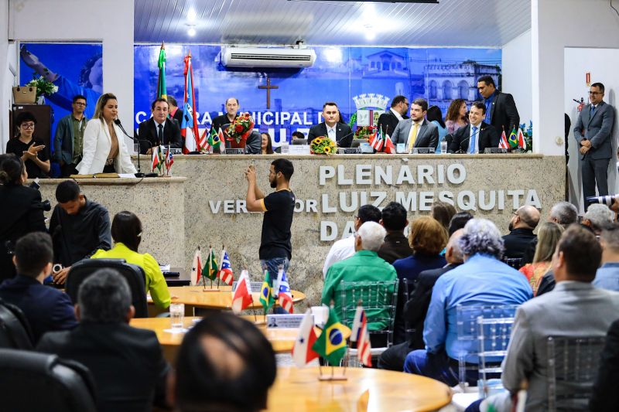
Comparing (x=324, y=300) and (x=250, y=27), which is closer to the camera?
(x=324, y=300)

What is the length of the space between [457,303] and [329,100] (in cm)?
1261

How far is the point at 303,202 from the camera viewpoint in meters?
9.87

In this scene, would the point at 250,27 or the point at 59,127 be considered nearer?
the point at 59,127

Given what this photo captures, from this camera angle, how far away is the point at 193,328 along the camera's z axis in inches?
45.6

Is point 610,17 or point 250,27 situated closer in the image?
point 610,17

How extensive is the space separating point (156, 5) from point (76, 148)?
3703 mm

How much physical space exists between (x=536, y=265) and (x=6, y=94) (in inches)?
302

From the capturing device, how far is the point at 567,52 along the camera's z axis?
14.1 metres

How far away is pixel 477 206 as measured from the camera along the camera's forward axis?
10.2 m

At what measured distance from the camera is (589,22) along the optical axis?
1088 centimetres

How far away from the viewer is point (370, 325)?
205 inches

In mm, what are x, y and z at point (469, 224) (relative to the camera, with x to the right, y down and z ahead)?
(827, 96, 4367)

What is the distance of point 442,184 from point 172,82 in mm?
7493

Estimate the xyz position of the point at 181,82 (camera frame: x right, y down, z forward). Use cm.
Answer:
(-244, -236, 1608)

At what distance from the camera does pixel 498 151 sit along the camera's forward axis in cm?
1040

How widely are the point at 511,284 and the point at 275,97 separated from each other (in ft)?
41.2

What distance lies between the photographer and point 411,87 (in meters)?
16.6

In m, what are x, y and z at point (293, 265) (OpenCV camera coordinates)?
(-0.18, 0.69, 9.79)

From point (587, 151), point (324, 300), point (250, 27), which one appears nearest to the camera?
point (324, 300)

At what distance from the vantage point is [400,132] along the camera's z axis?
1091 cm

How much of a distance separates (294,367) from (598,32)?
8797 mm

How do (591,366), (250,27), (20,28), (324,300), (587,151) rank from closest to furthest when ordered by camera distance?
(591,366)
(324,300)
(20,28)
(587,151)
(250,27)
